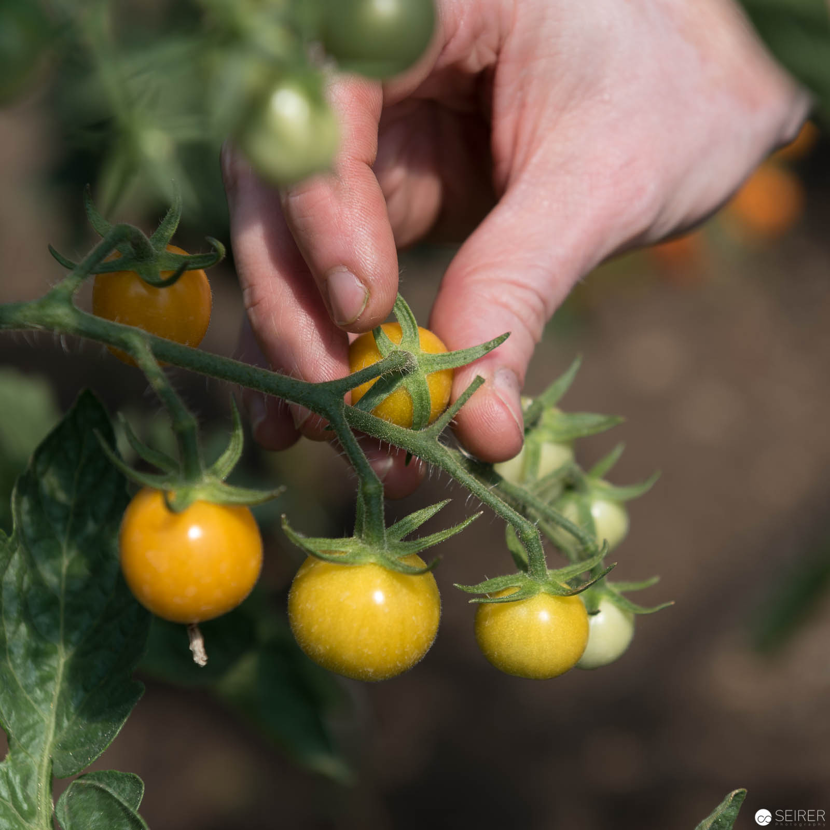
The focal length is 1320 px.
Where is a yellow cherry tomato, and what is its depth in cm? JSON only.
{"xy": [363, 617], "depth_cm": 23.5}
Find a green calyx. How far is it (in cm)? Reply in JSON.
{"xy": [384, 549], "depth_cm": 24.0}
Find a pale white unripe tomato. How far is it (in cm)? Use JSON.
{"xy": [545, 462], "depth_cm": 29.9}
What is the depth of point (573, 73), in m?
0.331
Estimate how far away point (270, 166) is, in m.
0.144
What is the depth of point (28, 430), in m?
0.336
